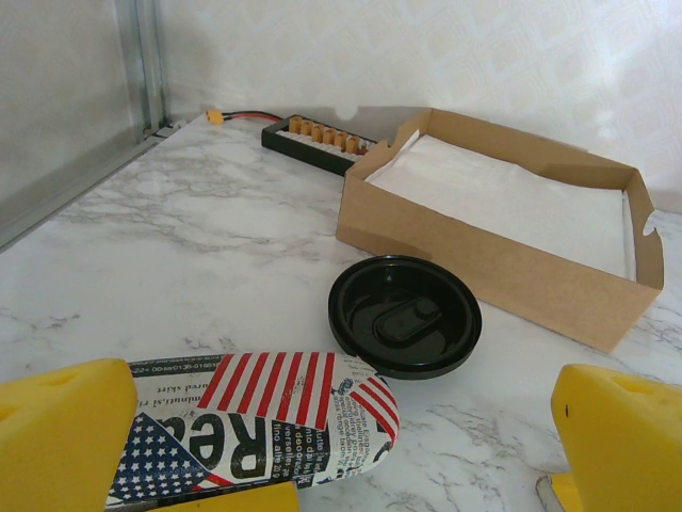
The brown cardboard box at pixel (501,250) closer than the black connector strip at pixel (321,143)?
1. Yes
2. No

1.

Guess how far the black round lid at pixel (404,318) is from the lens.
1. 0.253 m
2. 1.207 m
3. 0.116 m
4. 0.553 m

1.

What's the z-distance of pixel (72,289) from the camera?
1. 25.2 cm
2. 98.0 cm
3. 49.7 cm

1.

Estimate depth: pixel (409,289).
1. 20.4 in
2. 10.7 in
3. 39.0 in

2.

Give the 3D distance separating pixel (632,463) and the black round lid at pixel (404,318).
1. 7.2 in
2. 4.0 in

1.

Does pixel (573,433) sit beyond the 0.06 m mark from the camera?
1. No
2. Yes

2.

